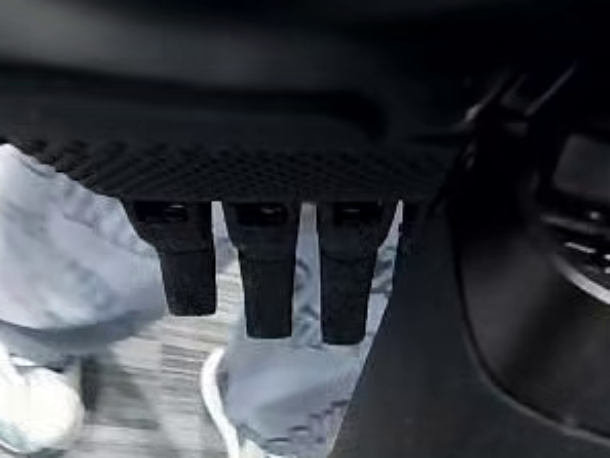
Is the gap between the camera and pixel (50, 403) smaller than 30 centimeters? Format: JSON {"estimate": false}
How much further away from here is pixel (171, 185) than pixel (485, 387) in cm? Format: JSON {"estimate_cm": 3.2}
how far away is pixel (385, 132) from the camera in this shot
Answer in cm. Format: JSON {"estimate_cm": 6.5}
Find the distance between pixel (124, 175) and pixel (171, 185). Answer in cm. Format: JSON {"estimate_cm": 0.6}
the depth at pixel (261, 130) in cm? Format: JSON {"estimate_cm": 6.5}
